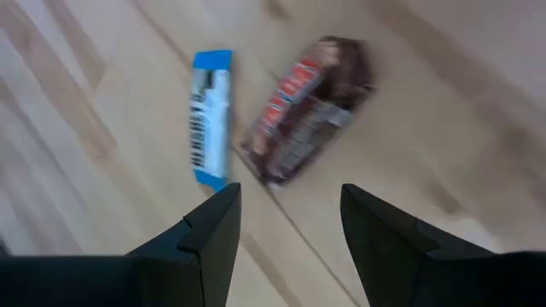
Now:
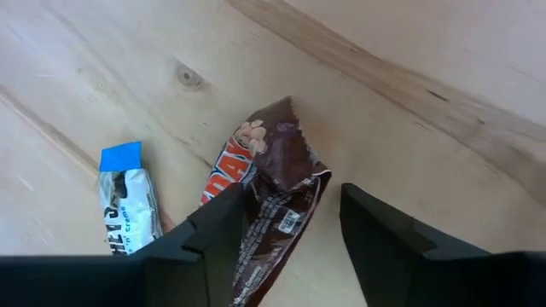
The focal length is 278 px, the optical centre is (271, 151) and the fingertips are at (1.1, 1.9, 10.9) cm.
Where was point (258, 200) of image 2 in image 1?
[314, 100]
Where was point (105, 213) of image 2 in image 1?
[192, 98]
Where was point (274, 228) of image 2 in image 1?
[326, 120]
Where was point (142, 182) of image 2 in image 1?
[224, 80]
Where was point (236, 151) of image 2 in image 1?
[309, 63]
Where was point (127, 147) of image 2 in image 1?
[218, 54]
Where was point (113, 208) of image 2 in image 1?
[200, 95]
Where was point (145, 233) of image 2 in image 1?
[220, 118]
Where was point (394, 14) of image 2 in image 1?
out of view
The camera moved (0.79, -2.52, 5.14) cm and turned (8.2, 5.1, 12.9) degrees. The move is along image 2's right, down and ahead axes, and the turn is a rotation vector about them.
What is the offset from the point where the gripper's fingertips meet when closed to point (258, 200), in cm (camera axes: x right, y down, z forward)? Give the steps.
Same point in image 1: (314, 100)
Lens distortion: small
Corrected for the turn = (314, 100) rotated by (-8.2, -5.1, -12.9) degrees = (281, 135)
Shift in y = 135 − 200 = -65 px
Pixels from centre = 135 − 151 = -16 px
Depth = (focal length × move down − pixels from centre × move ahead) ÷ shift = (278 × (-2.52) − (-16) × 5.14) ÷ (-65) = (-700.56 − (-82.24)) ÷ (-65) = -618.32 ÷ (-65) = 9.5 cm
Right of the camera = (x − centre x) × depth ÷ focal length = (258 − 271) × 9.5 ÷ 278 = -0.4 cm
Down from the camera = (y − centre y) × depth ÷ focal length = (200 − 151) × 9.5 ÷ 278 = 1.7 cm
Offset = (right, down, depth) − fingertips = (-0.4, 1.7, 9.5) − (1.1, 1.9, 10.9) = (-1.5, -0.2, -1.4) cm
If I closed now, would that point be between the fingertips? yes
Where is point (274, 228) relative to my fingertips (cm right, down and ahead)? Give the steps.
Same point in image 1: (326, 120)
Lens distortion: small
Corrected for the turn = (326, 120) rotated by (-8.2, -5.1, -12.9) degrees = (297, 151)
Shift in y = 151 − 228 = -77 px
Pixels from centre = 151 − 151 = 0 px
Depth = (focal length × move down − pixels from centre × move ahead) ÷ shift = (278 × (-2.52) − 0 × 5.14) ÷ (-77) = (-700.56 − 0) ÷ (-77) = -700.56 ÷ (-77) = 9.1 cm
Right of the camera = (x − centre x) × depth ÷ focal length = (274 − 271) × 9.1 ÷ 278 = 0.1 cm
Down from the camera = (y − centre y) × depth ÷ focal length = (228 − 151) × 9.1 ÷ 278 = 2.5 cm
Offset = (right, down, depth) − fingertips = (0.1, 2.5, 9.1) − (1.1, 1.9, 10.9) = (-1.0, 0.6, -1.8) cm
If I closed now, would that point be between the fingertips? yes
